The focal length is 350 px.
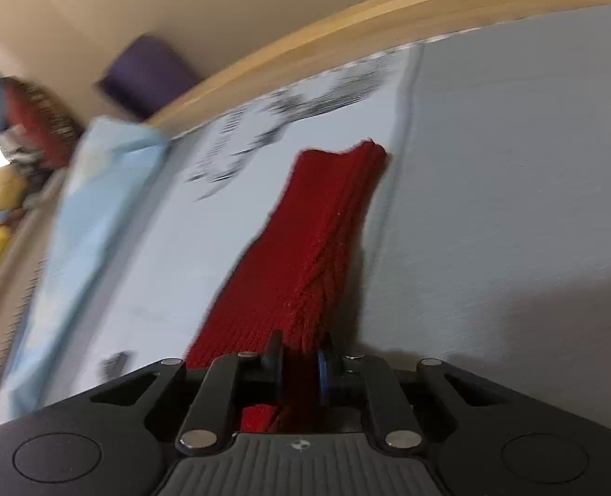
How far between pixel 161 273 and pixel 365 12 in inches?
13.32

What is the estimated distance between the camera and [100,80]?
81.0 centimetres

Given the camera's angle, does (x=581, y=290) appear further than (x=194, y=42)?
No

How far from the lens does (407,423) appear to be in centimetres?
6.1

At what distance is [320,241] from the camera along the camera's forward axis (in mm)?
183

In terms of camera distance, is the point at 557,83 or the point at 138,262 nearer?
the point at 557,83

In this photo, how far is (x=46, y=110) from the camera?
0.831 metres

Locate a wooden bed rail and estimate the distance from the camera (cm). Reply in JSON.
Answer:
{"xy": [398, 15], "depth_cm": 26.5}

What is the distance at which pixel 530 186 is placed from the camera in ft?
0.474

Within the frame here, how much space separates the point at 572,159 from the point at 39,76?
4.330ft

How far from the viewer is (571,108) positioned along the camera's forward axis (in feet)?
0.478

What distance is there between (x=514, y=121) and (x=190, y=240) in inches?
11.39

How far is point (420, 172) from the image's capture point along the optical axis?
0.639 feet

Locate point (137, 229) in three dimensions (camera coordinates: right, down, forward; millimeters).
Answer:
(-236, -27, 451)

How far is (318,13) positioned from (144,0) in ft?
1.711

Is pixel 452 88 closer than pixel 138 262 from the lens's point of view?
Yes

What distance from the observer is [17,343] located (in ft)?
2.323

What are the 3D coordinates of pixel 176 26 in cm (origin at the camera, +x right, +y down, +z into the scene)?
(-36.7, -63.8, 80.1)
